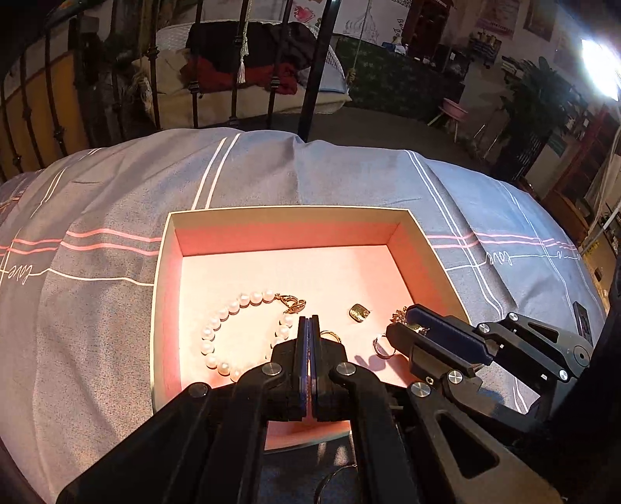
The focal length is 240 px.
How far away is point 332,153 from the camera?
12.35 inches

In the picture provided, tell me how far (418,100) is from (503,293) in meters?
2.75

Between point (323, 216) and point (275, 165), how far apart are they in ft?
0.41

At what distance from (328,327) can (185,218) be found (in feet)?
0.43

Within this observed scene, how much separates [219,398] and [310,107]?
0.77 m

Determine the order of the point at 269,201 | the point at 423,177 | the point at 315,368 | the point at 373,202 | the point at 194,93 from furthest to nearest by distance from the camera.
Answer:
the point at 194,93, the point at 423,177, the point at 373,202, the point at 269,201, the point at 315,368

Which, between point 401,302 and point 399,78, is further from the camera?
point 399,78

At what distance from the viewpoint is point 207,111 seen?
0.85 m

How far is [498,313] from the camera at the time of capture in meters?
0.20

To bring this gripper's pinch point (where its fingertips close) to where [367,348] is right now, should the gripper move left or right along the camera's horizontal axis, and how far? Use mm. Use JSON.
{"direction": "right", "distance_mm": 43}

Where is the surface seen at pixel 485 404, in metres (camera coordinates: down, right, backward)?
(0.059, 0.072, -0.064)

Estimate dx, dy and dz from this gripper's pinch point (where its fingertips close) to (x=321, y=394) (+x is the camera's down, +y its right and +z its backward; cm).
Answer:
(0.9, 0.4, 6.0)

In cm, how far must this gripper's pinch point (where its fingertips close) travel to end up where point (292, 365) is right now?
4.8

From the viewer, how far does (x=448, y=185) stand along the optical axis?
33.3 centimetres

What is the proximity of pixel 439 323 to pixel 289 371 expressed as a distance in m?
0.09

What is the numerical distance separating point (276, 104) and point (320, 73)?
0.51m

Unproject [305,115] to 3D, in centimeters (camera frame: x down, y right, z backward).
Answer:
(-46.1, -1.5, -65.5)

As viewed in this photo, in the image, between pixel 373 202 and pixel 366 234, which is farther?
pixel 373 202

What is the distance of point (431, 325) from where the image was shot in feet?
0.40

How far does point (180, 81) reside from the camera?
2.664ft

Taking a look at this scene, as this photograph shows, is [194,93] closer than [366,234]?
No

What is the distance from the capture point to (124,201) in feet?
0.57

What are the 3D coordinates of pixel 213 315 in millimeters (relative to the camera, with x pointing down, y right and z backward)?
(38, -68, -157)

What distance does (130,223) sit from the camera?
171 mm

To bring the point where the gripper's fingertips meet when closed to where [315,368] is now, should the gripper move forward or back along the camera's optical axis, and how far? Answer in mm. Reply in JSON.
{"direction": "back", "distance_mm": 49}

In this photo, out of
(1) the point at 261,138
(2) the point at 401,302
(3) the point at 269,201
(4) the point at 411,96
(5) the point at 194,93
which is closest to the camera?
(2) the point at 401,302

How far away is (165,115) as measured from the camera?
779 mm
